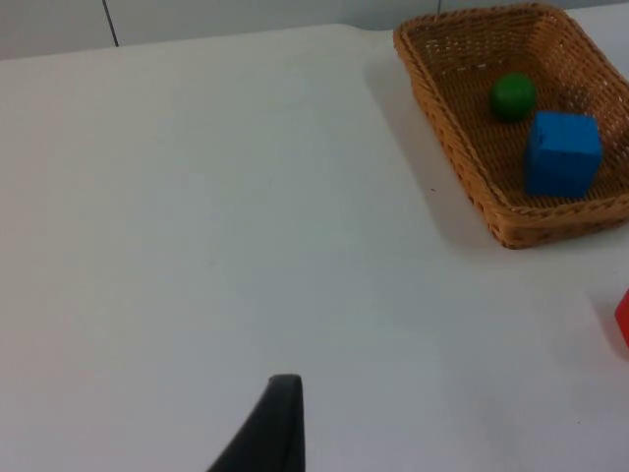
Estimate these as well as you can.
Input: Teleop here, how wide is the blue cube so I can set the jaws? Use a full sentence.
Output: Edge to edge, the blue cube spans 6.2 centimetres.
Input: What's the depth of the blue cube in this frame? Use a full sentence.
Output: Along the camera's viewing axis, the blue cube is 48.9 centimetres out.
Input: What's the depth to the basket? Use a full sentence.
Output: The basket has a depth from the camera of 50.1 centimetres.
